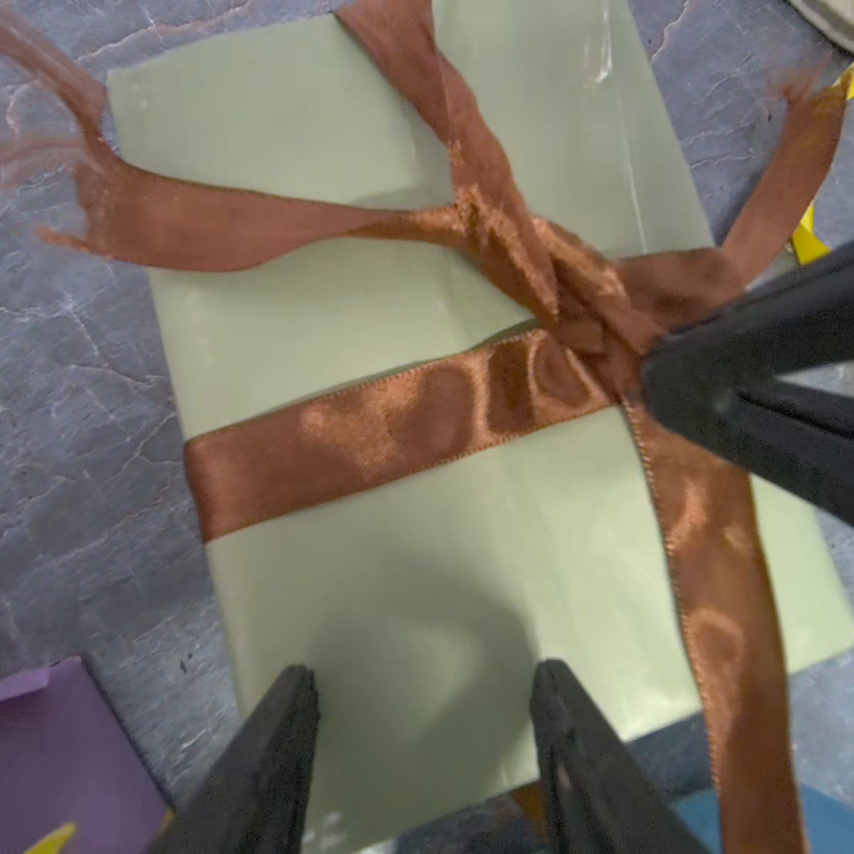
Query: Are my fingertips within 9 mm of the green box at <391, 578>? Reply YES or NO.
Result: NO
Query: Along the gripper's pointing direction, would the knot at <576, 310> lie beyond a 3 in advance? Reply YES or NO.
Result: NO
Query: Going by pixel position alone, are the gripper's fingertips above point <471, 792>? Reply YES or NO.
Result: YES
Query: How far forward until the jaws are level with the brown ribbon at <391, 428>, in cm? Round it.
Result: approx. 3 cm
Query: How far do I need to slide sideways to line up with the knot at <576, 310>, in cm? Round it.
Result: 4 cm right
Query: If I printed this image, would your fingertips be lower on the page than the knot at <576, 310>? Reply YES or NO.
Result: YES
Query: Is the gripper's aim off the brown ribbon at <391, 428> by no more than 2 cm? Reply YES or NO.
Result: NO
